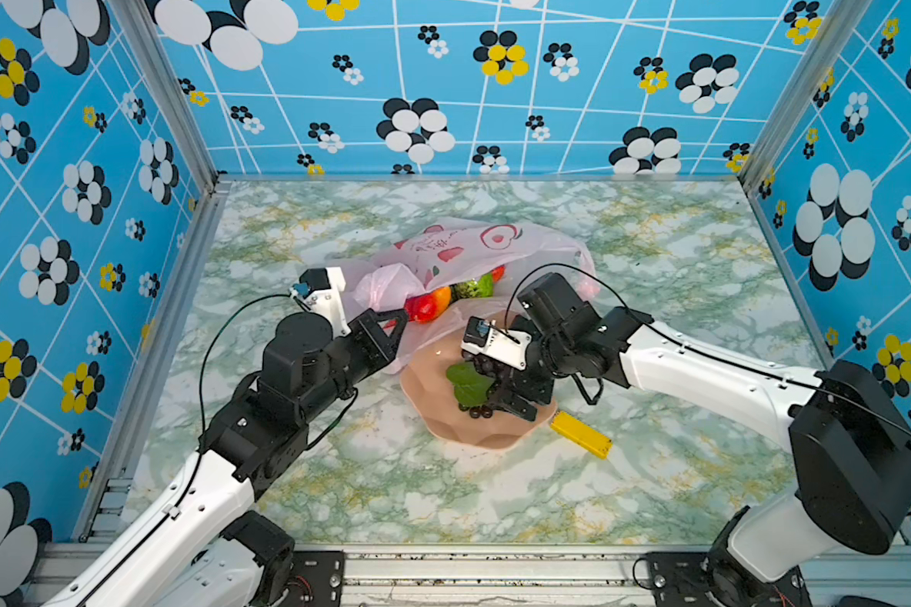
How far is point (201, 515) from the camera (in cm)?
49.0
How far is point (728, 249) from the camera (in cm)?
110.4
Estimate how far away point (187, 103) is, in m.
1.121
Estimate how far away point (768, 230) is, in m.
1.197
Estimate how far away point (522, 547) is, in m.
0.788
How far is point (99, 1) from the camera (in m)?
0.896
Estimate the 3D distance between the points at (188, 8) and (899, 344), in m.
1.262
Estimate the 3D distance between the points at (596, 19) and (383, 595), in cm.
95.3
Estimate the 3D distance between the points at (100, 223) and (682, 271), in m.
1.019
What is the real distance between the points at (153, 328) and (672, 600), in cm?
94.5
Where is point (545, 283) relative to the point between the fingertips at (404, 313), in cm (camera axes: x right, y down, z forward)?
17.6, -4.7, -6.8
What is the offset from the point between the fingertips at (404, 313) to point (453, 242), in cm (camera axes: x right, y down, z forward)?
6.9, -9.0, 17.6
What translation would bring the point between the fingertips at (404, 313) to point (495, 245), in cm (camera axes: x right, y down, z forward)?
13.5, -8.7, 15.1
